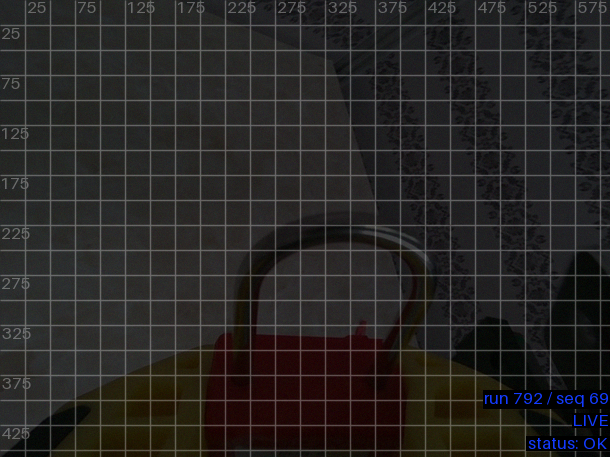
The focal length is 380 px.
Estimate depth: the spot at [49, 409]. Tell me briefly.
Depth: 0.289 m.
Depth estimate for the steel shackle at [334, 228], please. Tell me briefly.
Close to 0.049 m.
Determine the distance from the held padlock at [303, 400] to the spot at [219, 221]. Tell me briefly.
Somewhere around 0.398 m.
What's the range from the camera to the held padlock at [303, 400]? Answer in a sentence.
I'd say 0.071 m.
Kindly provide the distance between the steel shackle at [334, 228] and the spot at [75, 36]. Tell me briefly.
Close to 0.467 m.
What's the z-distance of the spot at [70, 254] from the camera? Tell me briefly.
0.330 m, roughly.
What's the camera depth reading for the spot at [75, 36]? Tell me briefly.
Close to 0.392 m.
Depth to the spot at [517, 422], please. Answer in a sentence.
It's 0.059 m away.
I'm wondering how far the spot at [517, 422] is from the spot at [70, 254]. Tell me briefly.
About 0.361 m apart.
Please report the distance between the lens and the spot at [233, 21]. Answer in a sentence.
It's roughly 0.590 m from the lens.
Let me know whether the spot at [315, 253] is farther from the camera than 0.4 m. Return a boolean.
true
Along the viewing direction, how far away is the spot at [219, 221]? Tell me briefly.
Close to 0.455 m.
